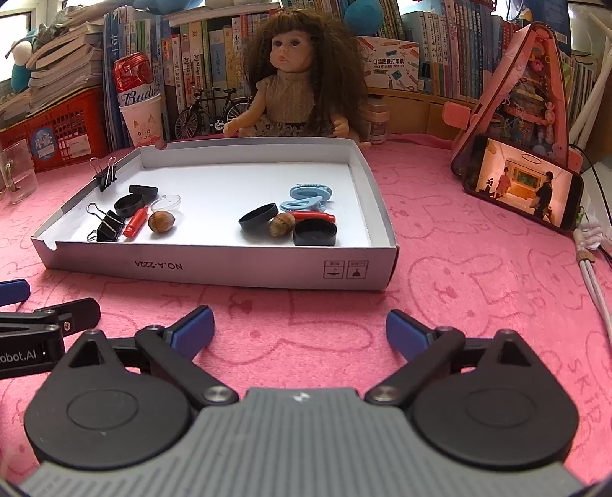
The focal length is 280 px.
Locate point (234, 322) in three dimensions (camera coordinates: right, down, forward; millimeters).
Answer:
(-40, 47, 161)

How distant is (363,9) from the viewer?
36.1cm

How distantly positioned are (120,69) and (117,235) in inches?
12.53

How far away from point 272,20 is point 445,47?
0.33 metres

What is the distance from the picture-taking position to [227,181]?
1.027 feet

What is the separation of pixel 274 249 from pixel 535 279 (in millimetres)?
223

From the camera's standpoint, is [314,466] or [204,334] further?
[204,334]

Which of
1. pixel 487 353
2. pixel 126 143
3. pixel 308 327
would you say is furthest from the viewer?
pixel 126 143

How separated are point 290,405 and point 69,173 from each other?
59.3cm

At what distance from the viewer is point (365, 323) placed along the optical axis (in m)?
0.16

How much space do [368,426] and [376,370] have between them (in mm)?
101

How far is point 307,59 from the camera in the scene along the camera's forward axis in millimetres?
341

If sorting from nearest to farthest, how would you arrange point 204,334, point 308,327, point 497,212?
point 204,334
point 308,327
point 497,212

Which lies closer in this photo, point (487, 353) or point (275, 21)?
point (487, 353)

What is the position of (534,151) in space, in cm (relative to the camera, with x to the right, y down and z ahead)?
(31.0, -12.4, 27.3)

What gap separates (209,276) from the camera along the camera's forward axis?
17.7 centimetres

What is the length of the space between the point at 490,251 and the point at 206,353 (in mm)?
241

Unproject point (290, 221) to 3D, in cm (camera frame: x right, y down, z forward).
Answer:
(-1.0, -1.7, 22.5)

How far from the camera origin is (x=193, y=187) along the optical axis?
0.30 meters

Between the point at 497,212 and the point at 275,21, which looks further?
the point at 275,21

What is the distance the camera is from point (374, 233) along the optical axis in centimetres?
21.4

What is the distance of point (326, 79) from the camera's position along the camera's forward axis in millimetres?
350

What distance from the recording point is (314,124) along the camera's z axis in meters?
0.40
